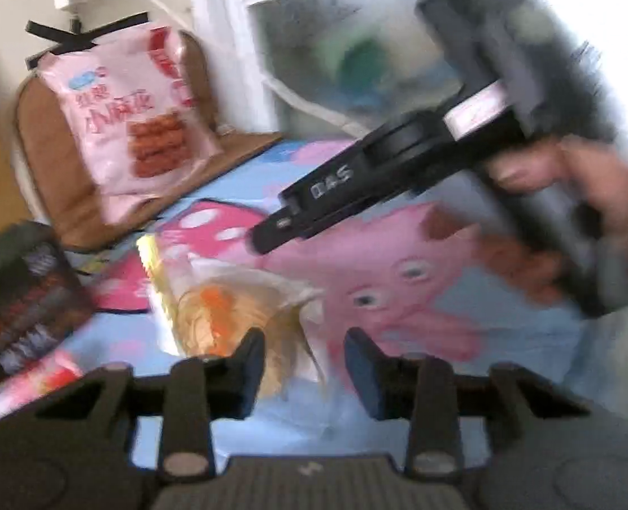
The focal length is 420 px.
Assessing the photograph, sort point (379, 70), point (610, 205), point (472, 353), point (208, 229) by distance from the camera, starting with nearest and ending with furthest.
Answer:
1. point (610, 205)
2. point (472, 353)
3. point (208, 229)
4. point (379, 70)

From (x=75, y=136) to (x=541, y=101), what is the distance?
1.669 feet

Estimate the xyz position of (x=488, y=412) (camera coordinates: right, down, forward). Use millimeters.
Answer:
(40, 36, 86)

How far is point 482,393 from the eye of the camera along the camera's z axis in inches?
3.51

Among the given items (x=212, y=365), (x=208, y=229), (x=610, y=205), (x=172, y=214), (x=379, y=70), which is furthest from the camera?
(x=379, y=70)

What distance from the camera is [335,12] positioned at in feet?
1.929

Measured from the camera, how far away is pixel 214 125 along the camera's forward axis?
0.699 meters

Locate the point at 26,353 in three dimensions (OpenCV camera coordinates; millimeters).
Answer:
(-229, 81, 274)

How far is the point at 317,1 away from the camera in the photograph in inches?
23.13

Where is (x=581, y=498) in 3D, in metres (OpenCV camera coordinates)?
(0.040, 0.037, 0.046)

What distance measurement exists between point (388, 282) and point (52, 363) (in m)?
0.259

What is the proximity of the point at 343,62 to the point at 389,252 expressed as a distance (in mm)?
447

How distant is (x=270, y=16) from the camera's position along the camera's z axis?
2.104 feet

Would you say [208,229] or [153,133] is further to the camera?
[153,133]

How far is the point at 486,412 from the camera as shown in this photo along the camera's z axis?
8.8cm

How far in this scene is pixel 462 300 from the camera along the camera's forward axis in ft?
0.859

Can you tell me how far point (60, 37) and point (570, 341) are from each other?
0.658m

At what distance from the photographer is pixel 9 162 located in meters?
0.427

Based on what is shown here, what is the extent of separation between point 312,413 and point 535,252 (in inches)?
5.40

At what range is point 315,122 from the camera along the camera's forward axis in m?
0.728

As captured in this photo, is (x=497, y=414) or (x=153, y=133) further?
(x=153, y=133)

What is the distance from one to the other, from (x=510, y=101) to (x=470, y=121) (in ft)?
0.064
